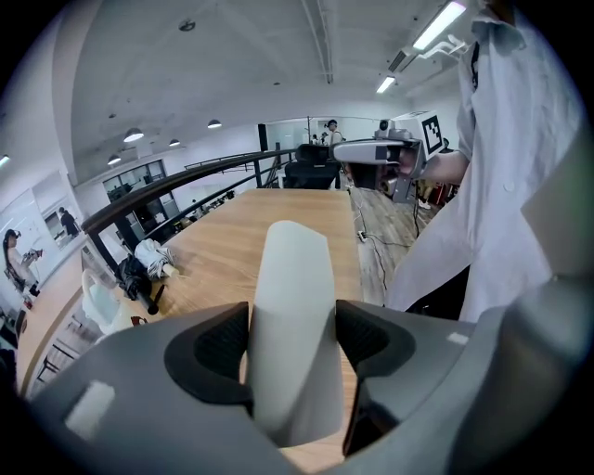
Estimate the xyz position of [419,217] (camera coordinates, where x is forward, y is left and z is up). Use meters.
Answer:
(2.117, -2.395, 0.322)

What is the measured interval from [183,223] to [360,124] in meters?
9.495

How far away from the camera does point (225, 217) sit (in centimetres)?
70.1

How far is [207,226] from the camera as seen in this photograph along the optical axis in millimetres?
631

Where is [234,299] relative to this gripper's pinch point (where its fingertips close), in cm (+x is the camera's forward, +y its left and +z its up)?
(20.5, 15.5, -10.9)

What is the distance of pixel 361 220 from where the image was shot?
7.137 ft

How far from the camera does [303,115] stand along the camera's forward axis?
459.4 centimetres

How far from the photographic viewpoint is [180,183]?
69.1 centimetres

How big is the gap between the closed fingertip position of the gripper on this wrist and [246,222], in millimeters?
591

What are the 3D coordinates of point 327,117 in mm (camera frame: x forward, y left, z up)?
(4352, -1305, 4512)

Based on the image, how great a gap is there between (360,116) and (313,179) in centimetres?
520.1

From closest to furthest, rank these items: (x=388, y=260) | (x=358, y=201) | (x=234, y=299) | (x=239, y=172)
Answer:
(x=234, y=299) → (x=388, y=260) → (x=358, y=201) → (x=239, y=172)

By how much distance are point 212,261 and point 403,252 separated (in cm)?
193.9

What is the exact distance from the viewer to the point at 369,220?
2.162 m

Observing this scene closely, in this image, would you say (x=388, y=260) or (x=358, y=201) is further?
(x=358, y=201)

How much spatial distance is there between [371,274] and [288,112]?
20.862 ft

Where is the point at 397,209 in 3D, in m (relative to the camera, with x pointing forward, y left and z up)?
(2.440, -2.135, 0.518)

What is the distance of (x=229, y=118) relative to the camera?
4474 millimetres

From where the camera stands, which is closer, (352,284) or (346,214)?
(352,284)

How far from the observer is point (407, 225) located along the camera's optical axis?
192.8 centimetres

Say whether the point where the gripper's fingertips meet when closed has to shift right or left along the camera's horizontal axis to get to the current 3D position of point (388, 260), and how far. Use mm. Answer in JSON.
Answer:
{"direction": "right", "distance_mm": 1082}

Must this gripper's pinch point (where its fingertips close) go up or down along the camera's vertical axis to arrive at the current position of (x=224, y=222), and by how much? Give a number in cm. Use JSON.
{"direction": "up", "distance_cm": 11.5}

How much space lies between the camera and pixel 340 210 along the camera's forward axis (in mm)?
693

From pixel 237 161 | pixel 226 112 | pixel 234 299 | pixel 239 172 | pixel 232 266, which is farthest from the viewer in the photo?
pixel 239 172

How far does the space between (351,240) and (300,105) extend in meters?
6.424

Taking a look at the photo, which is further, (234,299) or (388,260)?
(388,260)

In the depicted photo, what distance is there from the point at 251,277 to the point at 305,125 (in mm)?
7001
